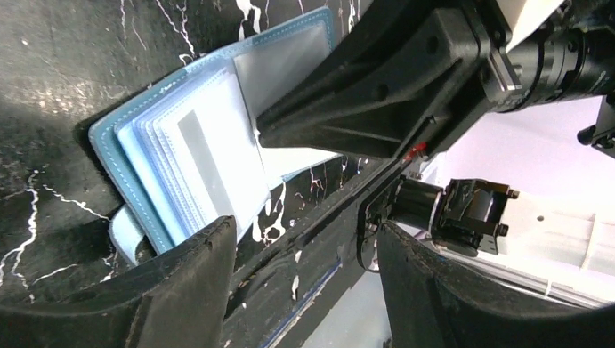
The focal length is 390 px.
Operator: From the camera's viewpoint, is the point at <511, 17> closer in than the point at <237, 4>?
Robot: Yes.
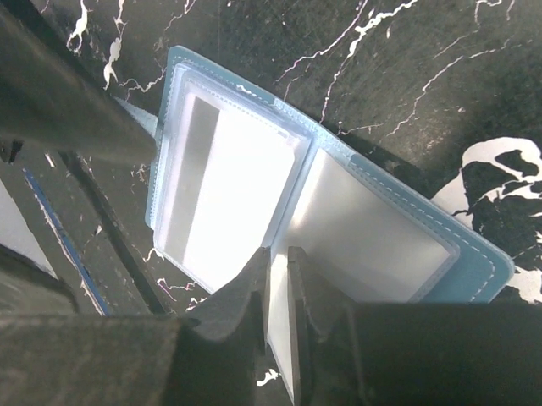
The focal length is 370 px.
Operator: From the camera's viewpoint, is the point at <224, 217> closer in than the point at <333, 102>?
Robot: No.
